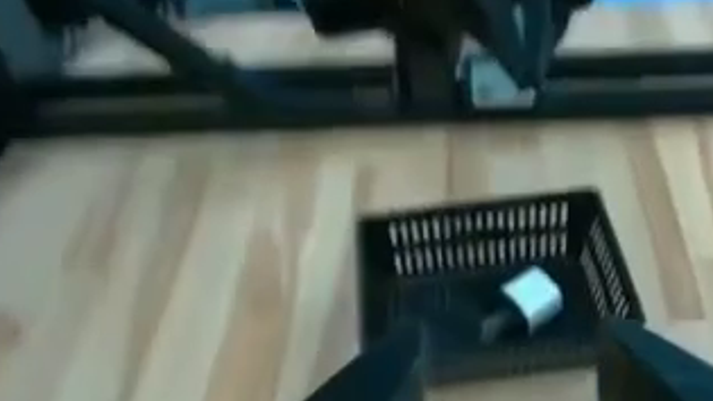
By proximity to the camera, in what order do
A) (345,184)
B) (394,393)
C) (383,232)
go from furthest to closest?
1. (345,184)
2. (383,232)
3. (394,393)

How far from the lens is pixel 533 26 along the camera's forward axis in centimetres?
27.4

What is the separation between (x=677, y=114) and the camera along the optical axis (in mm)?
572

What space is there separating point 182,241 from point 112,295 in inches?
2.38

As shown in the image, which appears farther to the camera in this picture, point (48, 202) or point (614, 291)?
point (48, 202)

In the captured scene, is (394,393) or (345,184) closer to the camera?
(394,393)

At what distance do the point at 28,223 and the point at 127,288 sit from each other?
12.0cm

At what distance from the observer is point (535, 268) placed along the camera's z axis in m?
0.44

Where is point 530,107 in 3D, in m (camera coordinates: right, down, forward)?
(0.141, -0.075, 0.584)

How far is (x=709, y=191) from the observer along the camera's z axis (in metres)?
0.51

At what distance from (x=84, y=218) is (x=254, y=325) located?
0.18 m

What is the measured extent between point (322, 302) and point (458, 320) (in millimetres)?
93

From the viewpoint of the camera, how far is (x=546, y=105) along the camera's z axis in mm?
583

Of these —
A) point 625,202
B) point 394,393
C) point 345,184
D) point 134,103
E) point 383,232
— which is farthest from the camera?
point 134,103

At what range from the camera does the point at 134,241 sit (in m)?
0.56

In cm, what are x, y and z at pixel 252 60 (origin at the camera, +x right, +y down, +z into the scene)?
(-9.2, -12.8, 70.0)

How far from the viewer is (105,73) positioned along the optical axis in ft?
2.27

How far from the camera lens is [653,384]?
0.263ft

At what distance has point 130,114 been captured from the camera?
0.65 metres

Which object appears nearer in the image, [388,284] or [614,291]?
[614,291]

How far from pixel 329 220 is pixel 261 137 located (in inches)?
4.83

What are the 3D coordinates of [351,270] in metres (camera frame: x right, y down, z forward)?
(-0.001, 0.048, 0.507)

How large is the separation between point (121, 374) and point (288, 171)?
7.86 inches
